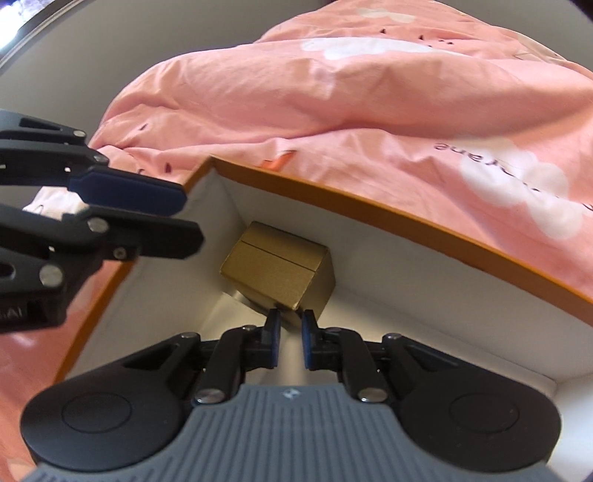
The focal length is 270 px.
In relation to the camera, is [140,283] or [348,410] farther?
[140,283]

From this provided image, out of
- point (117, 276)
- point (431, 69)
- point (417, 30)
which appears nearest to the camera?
point (117, 276)

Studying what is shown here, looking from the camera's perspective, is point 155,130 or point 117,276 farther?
point 155,130

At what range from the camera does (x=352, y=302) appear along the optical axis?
20.1 cm

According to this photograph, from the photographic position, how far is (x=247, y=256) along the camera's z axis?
163 millimetres

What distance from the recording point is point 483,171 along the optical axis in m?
0.181

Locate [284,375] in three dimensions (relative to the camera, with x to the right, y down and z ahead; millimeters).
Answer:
(-5, 87, 179)

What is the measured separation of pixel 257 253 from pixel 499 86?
0.864 feet

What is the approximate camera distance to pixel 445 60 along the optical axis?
0.189m

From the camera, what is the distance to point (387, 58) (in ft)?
0.688

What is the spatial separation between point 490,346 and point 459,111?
8.14 inches

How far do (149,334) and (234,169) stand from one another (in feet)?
0.380

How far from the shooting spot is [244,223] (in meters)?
0.196

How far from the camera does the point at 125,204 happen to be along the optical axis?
0.362 feet

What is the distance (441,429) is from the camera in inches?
1.65

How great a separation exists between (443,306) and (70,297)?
0.575 ft

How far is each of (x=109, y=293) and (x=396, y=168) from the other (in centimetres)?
23.5

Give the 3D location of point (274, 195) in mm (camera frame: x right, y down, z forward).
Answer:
(-9, -28, 141)

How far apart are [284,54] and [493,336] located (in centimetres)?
34.2

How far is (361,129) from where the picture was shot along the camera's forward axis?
0.245m

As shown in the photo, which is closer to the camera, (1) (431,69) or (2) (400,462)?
(2) (400,462)

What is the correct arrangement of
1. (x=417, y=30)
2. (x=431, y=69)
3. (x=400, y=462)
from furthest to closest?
(x=417, y=30) > (x=431, y=69) > (x=400, y=462)

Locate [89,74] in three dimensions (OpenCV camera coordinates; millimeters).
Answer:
(-796, -692, 703)
